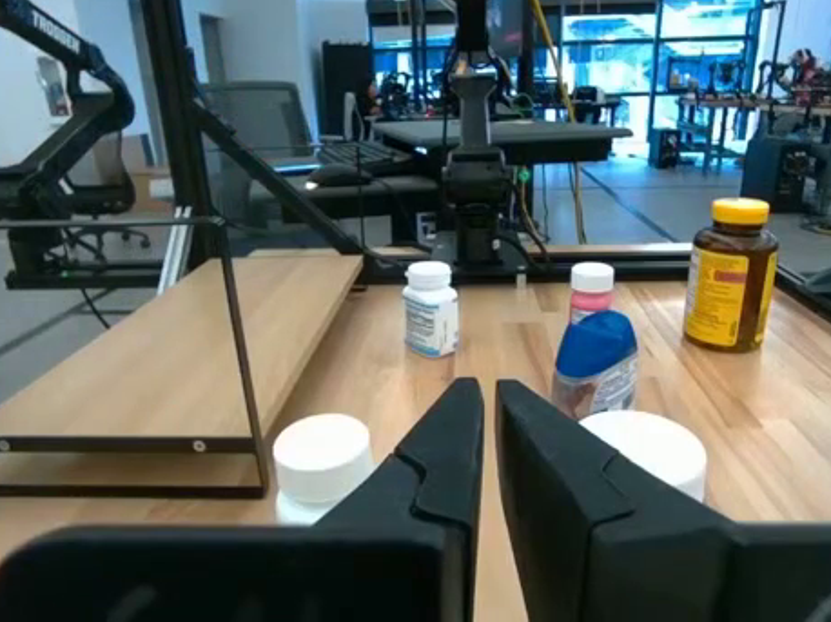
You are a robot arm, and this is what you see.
- Leave the rightmost of the two items and take the other. Which one gets taken, the pinkish bottle near (592, 276) or the white bottle near (430, 296)?
- the white bottle
- If the arm carries something sideways from the pinkish bottle near (592, 276) to the white bottle near (430, 296), which direction does it move across the picture, right or left?
- left
